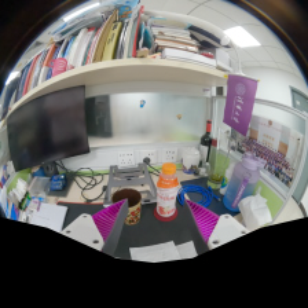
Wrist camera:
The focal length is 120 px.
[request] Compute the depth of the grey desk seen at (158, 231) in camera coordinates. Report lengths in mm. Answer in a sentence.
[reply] The estimated depth of the grey desk seen at (158, 231) from the camera is 319 millimetres.
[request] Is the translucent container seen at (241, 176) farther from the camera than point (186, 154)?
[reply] No
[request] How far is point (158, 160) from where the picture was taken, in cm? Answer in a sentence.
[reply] Point (158, 160) sits 64.5 centimetres from the camera.
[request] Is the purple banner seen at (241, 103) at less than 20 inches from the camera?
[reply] Yes
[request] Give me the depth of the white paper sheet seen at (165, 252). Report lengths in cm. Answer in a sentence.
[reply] The z-distance from the camera to the white paper sheet seen at (165, 252) is 24.6 centimetres.
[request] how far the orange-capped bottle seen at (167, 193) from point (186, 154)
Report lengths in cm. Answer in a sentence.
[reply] A straight line from the orange-capped bottle seen at (167, 193) to point (186, 154) would be 29.6 centimetres long.
